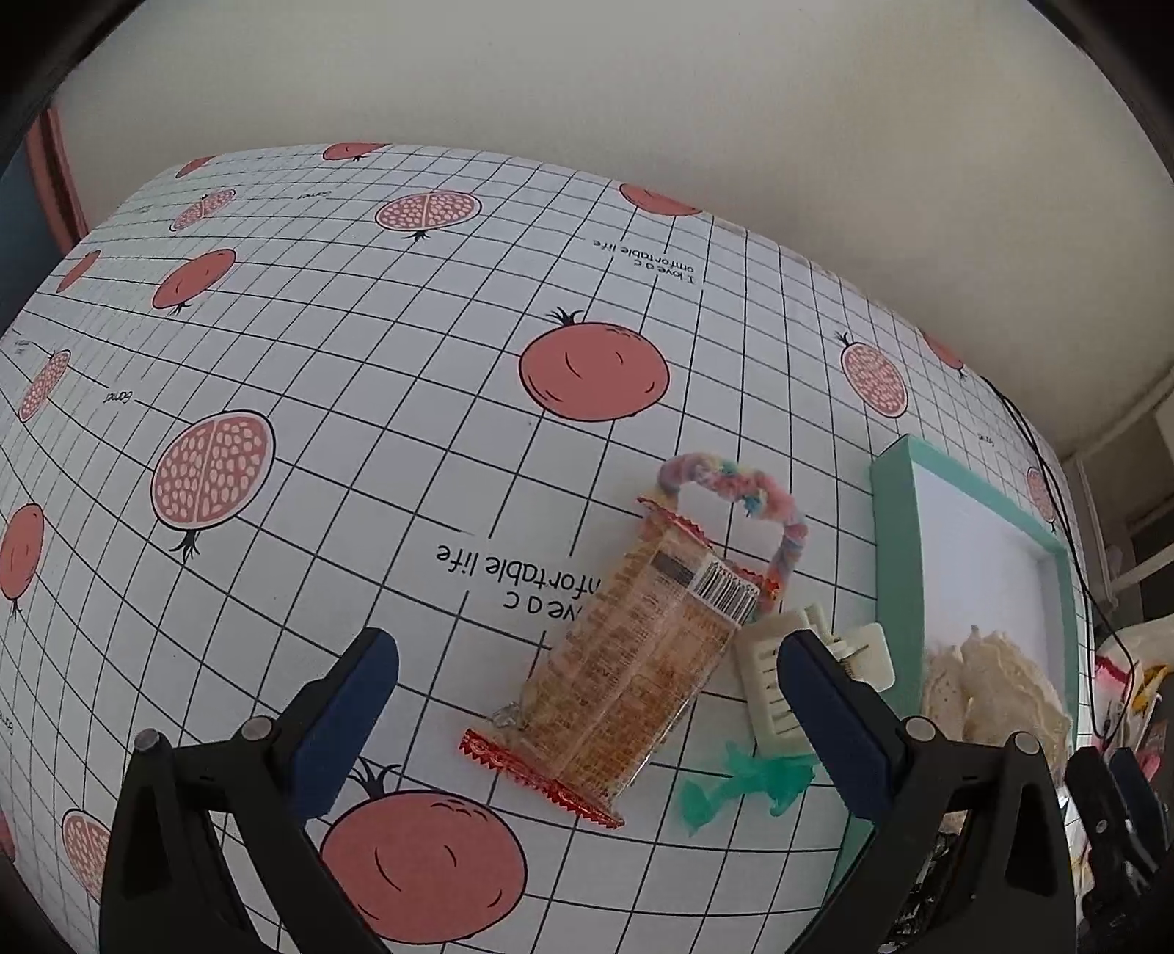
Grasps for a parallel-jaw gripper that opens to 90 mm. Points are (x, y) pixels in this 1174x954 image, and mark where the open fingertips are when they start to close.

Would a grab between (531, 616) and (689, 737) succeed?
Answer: Yes

